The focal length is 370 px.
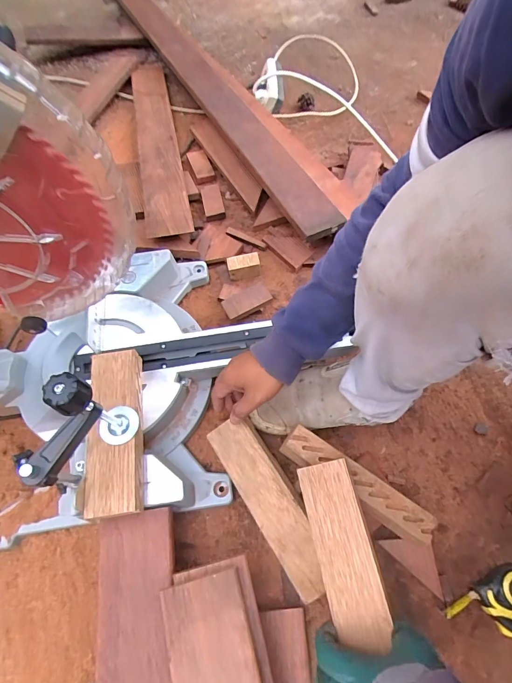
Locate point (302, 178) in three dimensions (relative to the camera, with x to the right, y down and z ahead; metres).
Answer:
(0.091, -0.318, 0.720)

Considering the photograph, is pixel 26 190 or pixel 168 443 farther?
pixel 168 443

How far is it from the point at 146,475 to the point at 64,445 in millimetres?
135

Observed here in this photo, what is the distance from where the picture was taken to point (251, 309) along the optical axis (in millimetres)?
657

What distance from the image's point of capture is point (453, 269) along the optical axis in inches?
8.21

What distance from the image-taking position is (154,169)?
74.4cm

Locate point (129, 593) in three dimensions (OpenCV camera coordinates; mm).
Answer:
(-149, 295, 433)

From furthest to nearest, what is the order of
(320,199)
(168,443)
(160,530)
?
(320,199)
(168,443)
(160,530)

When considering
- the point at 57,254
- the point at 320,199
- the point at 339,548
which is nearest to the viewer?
the point at 57,254

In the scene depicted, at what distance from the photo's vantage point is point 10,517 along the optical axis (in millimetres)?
510

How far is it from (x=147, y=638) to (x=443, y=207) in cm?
50.8

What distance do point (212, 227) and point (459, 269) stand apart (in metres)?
0.602

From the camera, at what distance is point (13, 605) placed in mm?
481

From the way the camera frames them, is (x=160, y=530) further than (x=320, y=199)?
No

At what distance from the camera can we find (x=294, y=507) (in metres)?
0.488

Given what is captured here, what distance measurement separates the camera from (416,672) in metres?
0.299

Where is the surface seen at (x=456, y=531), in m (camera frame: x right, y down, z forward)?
(0.289, 0.274, 0.533)

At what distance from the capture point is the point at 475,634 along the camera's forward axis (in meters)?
0.481

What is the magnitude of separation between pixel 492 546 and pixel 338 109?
3.255 ft

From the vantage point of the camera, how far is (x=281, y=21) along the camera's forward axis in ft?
3.942

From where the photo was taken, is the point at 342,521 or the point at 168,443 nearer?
the point at 342,521

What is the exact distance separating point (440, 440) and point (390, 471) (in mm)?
98

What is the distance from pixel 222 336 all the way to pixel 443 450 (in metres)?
0.391
